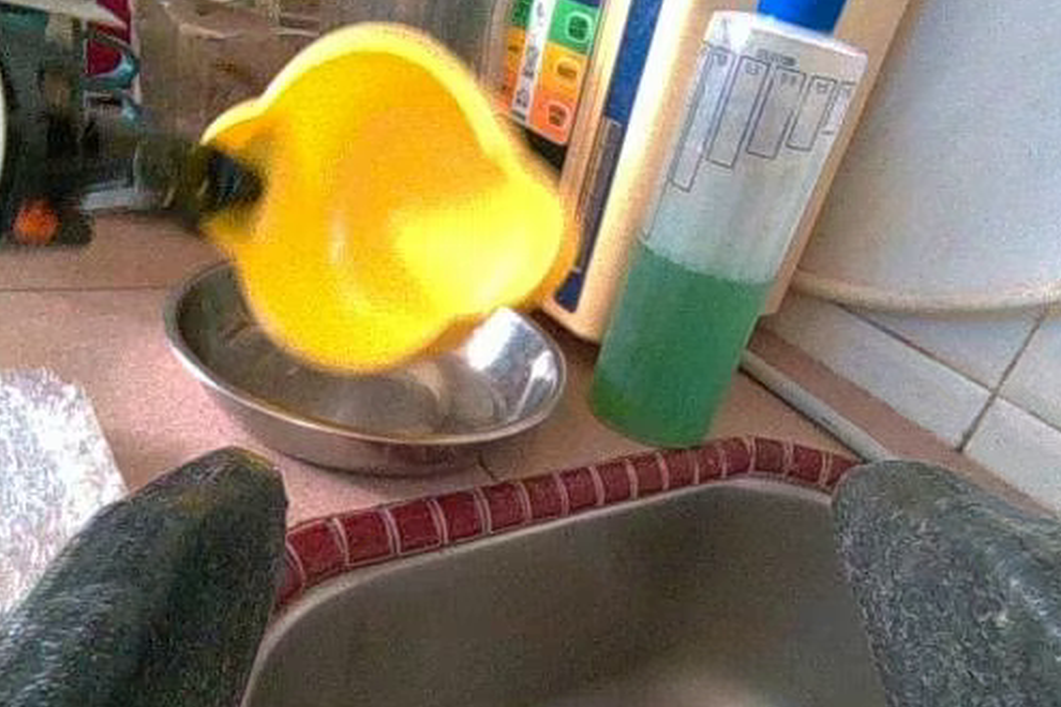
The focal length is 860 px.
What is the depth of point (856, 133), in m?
0.473
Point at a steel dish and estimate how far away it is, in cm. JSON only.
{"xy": [367, 397], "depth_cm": 37.0}
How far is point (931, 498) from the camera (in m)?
0.086
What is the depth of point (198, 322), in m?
0.344
